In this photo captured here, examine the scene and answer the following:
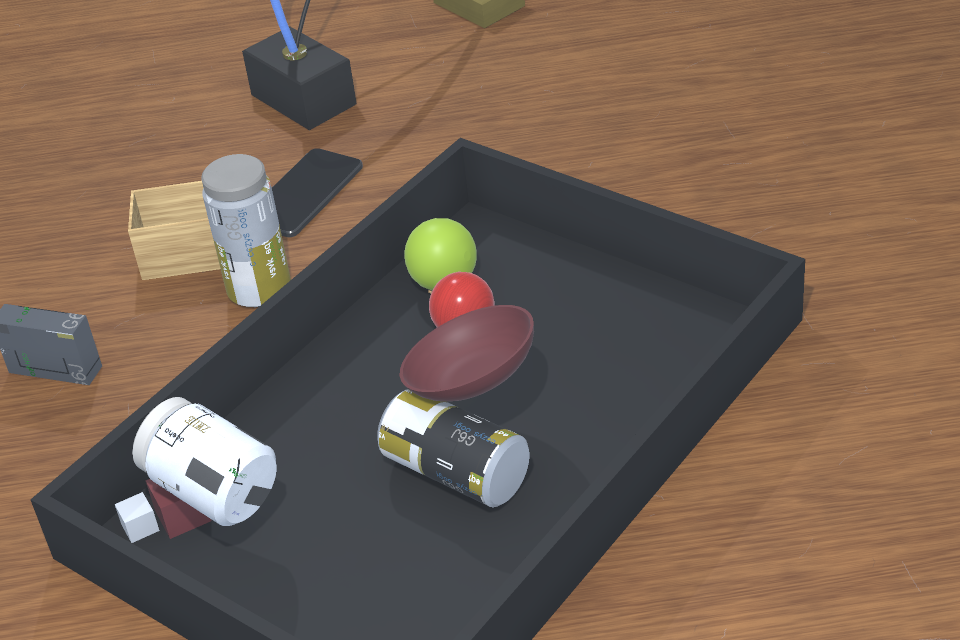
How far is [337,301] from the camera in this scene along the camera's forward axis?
5.353 feet

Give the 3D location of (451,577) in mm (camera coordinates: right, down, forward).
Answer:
(-24, 213, 1376)

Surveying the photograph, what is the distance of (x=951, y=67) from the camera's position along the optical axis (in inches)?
74.11

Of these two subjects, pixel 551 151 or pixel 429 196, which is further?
pixel 551 151

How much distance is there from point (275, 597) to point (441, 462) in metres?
0.178

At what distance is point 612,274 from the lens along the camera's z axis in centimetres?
165.4

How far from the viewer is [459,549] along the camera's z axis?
139.9 cm

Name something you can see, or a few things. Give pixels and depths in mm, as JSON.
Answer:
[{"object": "bowl", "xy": [469, 354], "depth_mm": 1501}]

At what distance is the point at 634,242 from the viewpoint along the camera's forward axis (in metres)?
1.645

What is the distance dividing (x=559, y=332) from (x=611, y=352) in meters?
0.058

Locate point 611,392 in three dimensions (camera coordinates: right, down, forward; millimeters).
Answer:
(121, 67, 1526)

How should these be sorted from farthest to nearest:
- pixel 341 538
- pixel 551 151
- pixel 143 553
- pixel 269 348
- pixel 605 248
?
pixel 551 151, pixel 605 248, pixel 269 348, pixel 341 538, pixel 143 553

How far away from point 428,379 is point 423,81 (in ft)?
1.912

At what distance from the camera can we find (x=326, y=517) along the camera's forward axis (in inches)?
56.69

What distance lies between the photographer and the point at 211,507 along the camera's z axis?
1.355 m

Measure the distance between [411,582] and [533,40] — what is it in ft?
2.780

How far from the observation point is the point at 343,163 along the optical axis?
1831 mm

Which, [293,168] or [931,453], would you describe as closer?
[931,453]
